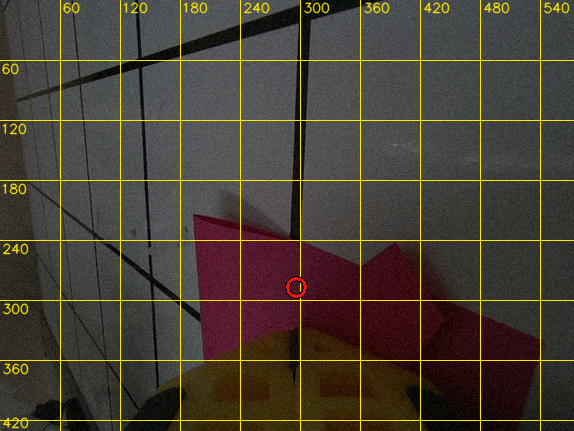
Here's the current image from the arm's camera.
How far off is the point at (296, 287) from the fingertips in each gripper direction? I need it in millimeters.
0 millimetres right, 14 millimetres up, 8 millimetres forward.
